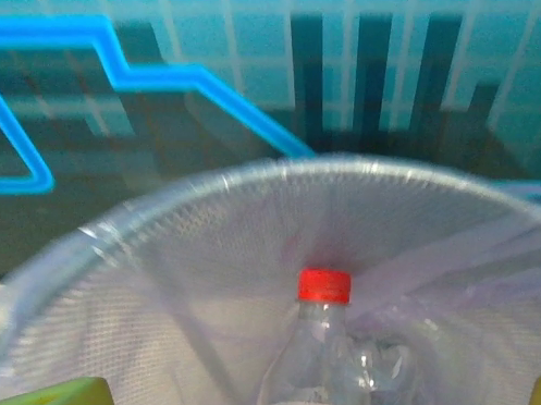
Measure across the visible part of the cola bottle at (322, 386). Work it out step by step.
True span: about 5.8 cm
Endpoints: (263, 381), (368, 390)
Apparent span = sqrt((368 - 263)^2 + (390 - 381)^2) = 105 px
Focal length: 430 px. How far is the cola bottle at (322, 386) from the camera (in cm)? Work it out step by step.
Distance from the camera = focal length * true span / apparent span = 430 * 5.8 / 105 = 23.8 cm
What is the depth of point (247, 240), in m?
0.21
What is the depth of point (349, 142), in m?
0.34
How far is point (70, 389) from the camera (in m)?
0.08
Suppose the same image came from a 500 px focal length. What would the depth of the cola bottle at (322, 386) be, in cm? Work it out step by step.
Distance from the camera = focal length * true span / apparent span = 500 * 5.8 / 105 = 27.6 cm
